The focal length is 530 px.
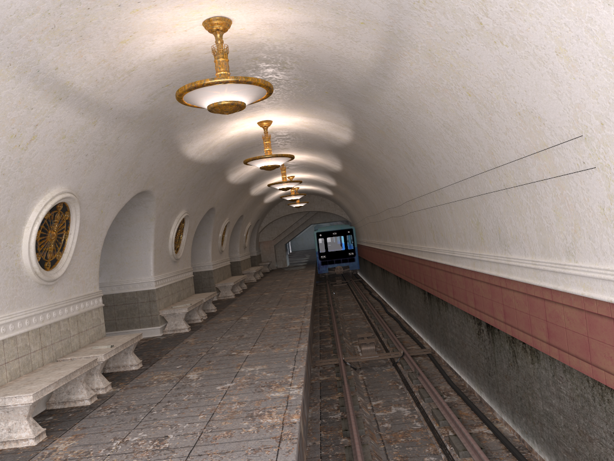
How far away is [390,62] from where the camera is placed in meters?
5.68

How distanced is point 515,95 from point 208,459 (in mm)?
3820

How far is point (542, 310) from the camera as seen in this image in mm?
5171

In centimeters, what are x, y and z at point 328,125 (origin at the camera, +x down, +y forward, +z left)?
(-201, 1023, -41)

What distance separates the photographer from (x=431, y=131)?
21.9ft

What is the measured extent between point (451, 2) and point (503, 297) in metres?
3.62

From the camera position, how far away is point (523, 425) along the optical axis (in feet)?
20.9

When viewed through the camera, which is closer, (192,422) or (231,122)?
(192,422)

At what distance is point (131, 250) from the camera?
11.0m

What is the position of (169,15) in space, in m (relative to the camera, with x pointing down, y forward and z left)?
(-2.07, 5.13, 1.32)

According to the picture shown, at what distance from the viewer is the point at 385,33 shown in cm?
503

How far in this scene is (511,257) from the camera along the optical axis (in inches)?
227

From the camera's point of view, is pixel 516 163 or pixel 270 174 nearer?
pixel 516 163

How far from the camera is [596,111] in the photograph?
3384 mm

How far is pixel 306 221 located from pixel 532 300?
26755mm

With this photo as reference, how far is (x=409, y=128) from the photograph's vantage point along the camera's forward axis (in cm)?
732

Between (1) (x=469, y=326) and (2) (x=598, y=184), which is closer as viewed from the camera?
(2) (x=598, y=184)

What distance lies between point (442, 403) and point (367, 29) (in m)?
5.05

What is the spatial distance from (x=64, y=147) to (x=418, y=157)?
4909mm

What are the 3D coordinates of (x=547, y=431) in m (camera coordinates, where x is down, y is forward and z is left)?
(2.13, 5.64, -2.56)

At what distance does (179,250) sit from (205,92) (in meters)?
8.29

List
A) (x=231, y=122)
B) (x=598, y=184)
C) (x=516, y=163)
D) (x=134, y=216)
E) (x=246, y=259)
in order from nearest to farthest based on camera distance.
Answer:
1. (x=598, y=184)
2. (x=516, y=163)
3. (x=231, y=122)
4. (x=134, y=216)
5. (x=246, y=259)

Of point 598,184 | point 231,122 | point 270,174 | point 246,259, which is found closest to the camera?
point 598,184
